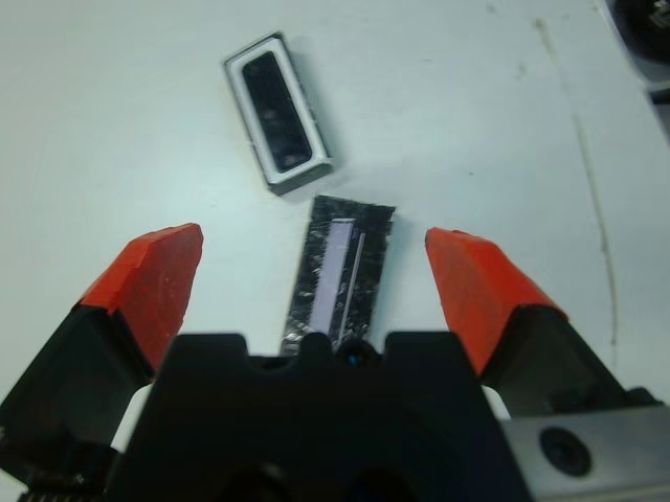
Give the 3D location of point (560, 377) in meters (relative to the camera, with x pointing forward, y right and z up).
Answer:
(0.064, 0.050, -0.023)

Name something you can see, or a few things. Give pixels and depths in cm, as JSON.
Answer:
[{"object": "box", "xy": [252, 73], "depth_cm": 22.1}, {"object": "lid", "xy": [340, 272], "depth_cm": 19.3}]

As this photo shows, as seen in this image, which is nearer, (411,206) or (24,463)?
(24,463)

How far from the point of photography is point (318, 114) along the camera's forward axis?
23.4 centimetres

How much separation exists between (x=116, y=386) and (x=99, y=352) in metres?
0.01

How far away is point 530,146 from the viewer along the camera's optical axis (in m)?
0.20

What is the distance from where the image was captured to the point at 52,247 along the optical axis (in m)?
0.28

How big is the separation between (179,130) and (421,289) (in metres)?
0.23

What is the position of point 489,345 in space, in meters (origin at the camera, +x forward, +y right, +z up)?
(0.081, 0.044, -0.021)

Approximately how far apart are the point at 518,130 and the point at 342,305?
0.16 m

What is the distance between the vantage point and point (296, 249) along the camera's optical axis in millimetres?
228

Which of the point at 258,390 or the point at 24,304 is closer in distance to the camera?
the point at 258,390

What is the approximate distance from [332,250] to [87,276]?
215mm

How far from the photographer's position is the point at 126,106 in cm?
27.5

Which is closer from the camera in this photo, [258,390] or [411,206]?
[258,390]

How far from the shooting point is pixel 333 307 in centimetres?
19.2

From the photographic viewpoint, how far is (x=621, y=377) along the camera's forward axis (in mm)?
180

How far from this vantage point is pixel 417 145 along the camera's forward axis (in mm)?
217
